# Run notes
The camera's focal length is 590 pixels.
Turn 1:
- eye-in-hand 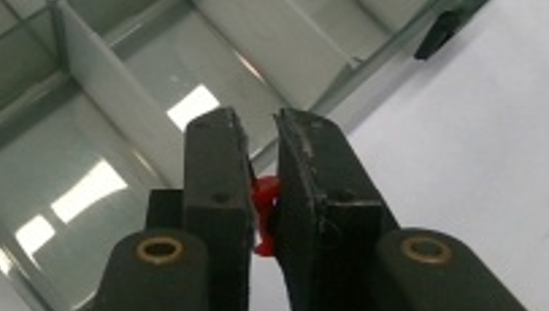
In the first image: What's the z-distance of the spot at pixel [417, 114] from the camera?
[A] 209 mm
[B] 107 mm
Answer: A
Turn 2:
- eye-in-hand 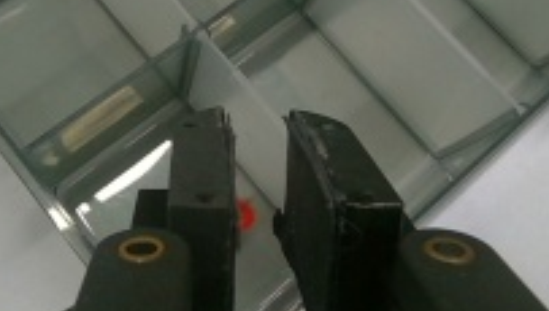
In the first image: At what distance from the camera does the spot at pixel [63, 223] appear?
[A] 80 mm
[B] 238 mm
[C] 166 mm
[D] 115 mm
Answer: C
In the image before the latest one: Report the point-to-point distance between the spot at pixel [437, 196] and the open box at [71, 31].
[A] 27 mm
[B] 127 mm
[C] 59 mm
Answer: B
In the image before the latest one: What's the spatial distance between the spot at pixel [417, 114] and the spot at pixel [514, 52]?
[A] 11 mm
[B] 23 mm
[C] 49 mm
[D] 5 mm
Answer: C
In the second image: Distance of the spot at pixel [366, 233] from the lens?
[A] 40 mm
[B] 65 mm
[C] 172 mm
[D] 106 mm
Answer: B
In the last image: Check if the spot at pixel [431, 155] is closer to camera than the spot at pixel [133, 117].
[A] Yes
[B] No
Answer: B
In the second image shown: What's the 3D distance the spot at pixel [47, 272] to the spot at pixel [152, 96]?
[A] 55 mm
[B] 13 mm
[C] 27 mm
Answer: A
